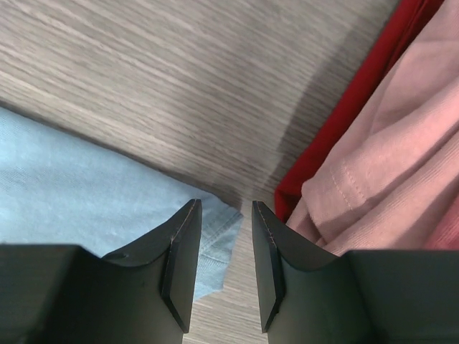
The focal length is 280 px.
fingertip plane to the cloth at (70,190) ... 0.3 in.
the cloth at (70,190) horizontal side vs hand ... Left.
